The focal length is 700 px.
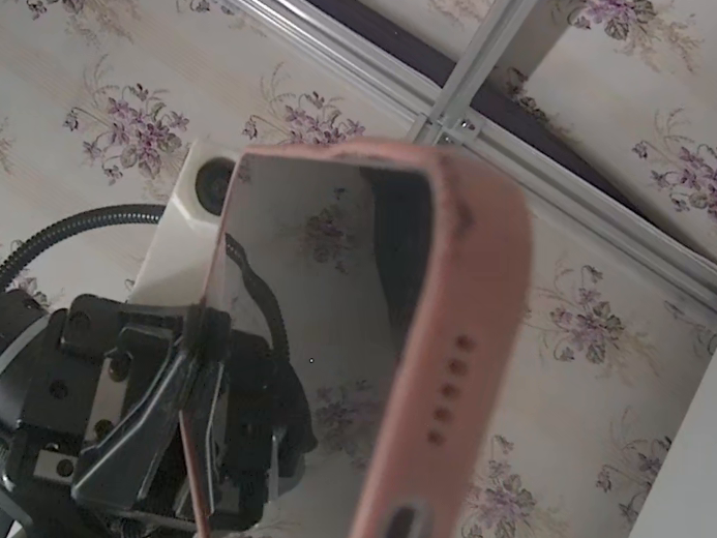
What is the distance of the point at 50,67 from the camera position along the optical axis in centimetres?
79.7

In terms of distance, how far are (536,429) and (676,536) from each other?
179mm

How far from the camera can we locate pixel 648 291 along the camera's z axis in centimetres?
86.5

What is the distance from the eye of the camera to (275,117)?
0.832m

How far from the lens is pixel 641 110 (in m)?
0.756

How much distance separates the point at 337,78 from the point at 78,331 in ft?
2.138

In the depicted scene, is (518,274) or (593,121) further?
(593,121)

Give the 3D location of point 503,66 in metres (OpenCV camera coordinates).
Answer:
(0.161, -0.216, 0.834)

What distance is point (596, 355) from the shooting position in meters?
0.842

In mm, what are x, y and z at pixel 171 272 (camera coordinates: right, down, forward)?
(-79, 2, 283)

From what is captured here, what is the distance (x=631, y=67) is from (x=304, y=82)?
35.2cm

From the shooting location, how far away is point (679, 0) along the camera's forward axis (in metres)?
0.629

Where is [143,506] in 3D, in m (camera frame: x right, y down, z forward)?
(-0.072, 0.074, 0.222)

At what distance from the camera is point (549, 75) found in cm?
79.9

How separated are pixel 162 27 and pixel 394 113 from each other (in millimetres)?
295

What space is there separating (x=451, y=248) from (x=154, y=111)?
800mm

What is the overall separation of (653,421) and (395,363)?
84.4 centimetres

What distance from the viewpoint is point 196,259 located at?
28.2 centimetres

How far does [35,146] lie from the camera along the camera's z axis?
777 millimetres
